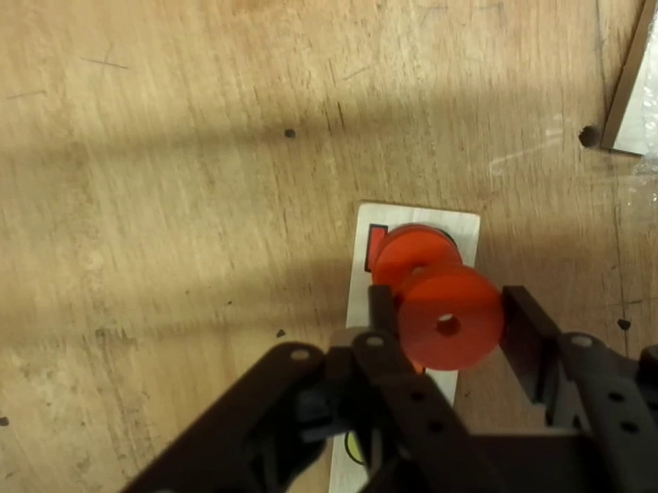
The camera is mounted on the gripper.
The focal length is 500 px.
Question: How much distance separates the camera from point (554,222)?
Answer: roughly 8.9 in

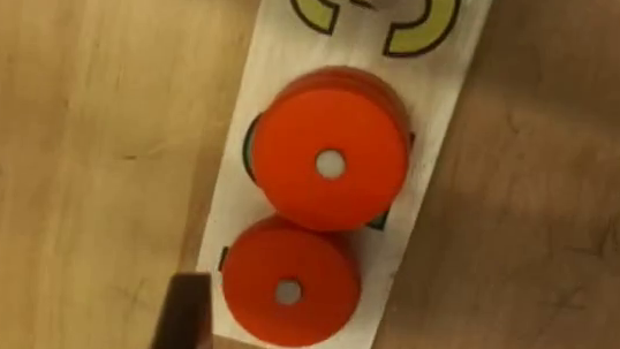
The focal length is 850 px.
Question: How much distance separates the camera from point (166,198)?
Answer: roughly 9.4 in

